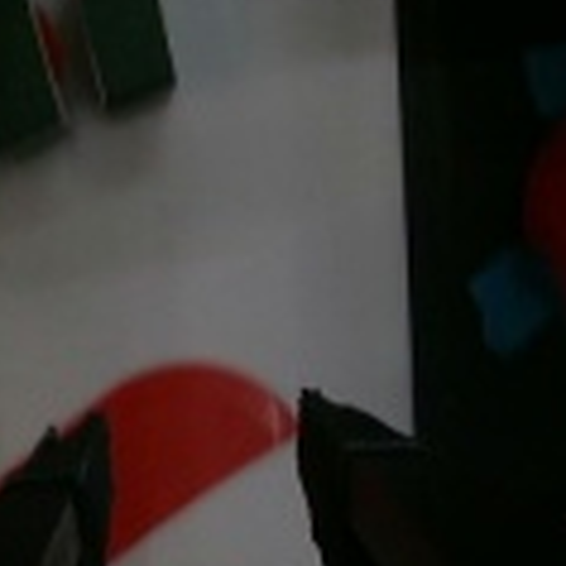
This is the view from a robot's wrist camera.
### In terms of depth, which comes first from the camera: pixel (242, 237) or pixel (103, 50)?
pixel (103, 50)

### What depth would a depth sensor at the camera report for pixel (242, 7)? Measure in centimeters.
24.2 cm

### How far away does pixel (213, 117) sit from the point where this was shot? Measure in centimeters.
24.2 cm

### Give the depth of pixel (520, 390) relative to the camera. Measure in centimeters.
26.8 cm

